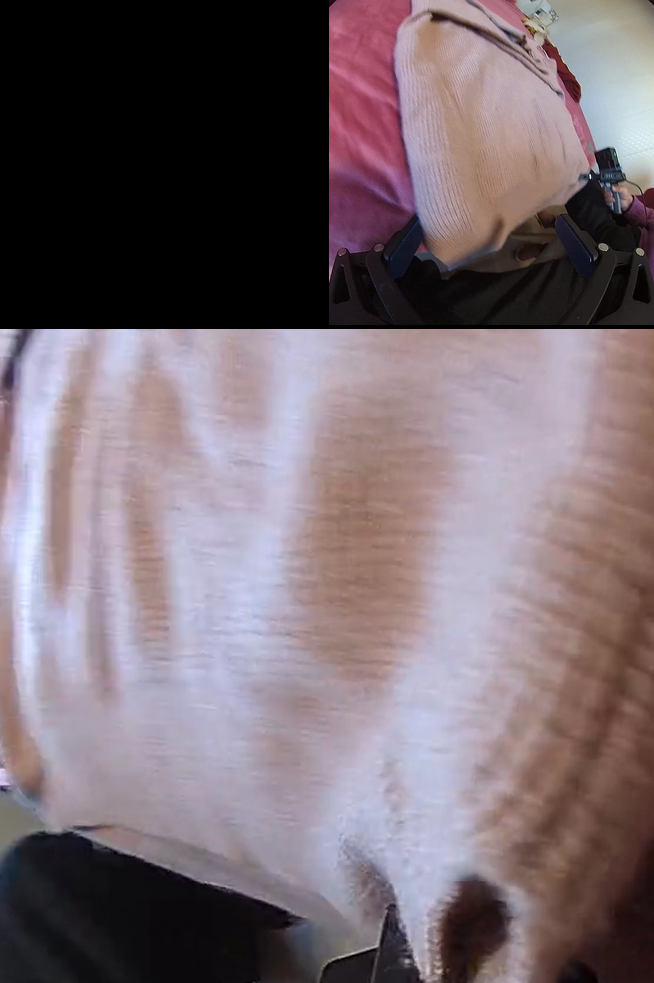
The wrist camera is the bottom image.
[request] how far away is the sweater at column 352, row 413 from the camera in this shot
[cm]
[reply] Depth: 14.1 centimeters.
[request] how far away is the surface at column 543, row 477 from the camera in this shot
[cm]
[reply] Depth: 10.0 centimeters.
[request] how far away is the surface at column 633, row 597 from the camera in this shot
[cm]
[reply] Depth: 8.8 centimeters.
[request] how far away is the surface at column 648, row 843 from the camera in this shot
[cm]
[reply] Depth: 9.3 centimeters.
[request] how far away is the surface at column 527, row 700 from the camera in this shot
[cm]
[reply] Depth: 9.4 centimeters.
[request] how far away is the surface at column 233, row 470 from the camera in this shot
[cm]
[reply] Depth: 17.3 centimeters.
